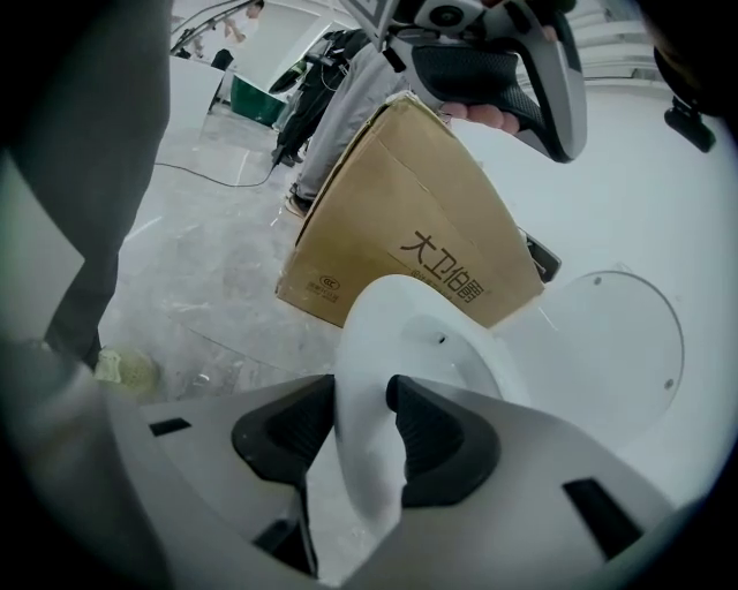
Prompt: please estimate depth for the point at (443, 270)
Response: 48.5 cm

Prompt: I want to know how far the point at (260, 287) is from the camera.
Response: 54.1 cm

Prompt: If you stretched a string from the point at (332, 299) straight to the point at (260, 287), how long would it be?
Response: 26.0 cm

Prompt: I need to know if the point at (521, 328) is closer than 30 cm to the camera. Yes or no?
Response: no

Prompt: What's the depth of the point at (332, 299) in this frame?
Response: 55.9 cm

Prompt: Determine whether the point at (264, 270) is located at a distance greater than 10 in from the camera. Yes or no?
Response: yes

